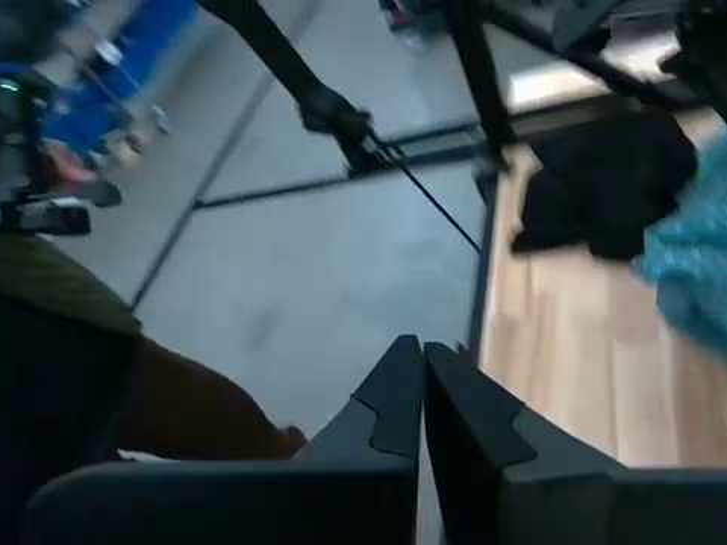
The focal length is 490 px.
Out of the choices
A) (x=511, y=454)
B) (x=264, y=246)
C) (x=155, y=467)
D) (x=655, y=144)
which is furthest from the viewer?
(x=264, y=246)

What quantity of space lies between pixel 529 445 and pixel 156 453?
987mm

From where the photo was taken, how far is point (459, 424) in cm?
7.4

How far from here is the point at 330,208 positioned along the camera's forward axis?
6.889 feet

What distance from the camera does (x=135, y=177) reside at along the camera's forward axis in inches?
127.62

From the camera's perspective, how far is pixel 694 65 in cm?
23.0

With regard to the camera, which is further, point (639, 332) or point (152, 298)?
point (152, 298)

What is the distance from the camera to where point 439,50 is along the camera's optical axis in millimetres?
2491

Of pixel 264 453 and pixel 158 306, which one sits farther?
pixel 158 306

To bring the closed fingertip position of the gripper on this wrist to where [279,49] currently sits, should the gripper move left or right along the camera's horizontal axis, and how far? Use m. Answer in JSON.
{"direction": "left", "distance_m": 0.128}

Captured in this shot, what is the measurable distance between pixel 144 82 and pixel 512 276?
375.5cm

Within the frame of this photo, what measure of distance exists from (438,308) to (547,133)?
0.877 metres

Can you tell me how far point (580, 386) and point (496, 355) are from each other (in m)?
0.097

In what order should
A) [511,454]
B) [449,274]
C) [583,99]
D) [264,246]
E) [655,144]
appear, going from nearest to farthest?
[511,454], [655,144], [583,99], [449,274], [264,246]

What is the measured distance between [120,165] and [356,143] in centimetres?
306.2

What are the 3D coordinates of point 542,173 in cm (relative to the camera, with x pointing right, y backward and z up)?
(24.3, -65.6, 13.4)

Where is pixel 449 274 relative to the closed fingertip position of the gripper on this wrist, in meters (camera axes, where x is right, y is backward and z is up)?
(0.268, -1.490, 0.012)

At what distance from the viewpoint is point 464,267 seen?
159.3 centimetres

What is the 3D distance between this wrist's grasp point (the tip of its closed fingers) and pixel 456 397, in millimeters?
31

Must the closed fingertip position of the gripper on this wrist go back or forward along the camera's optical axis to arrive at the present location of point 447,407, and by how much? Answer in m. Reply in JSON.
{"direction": "back", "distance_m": 0.028}

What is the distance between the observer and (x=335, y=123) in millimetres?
782

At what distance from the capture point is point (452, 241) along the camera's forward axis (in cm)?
168.1

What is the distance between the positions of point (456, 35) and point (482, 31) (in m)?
0.033

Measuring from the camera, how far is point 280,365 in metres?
1.671

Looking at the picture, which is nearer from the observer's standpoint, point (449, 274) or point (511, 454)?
point (511, 454)

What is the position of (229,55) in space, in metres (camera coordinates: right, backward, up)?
(-1.059, -3.905, 1.722)

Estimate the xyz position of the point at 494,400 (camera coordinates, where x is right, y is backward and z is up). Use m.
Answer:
(0.020, -0.075, -0.020)
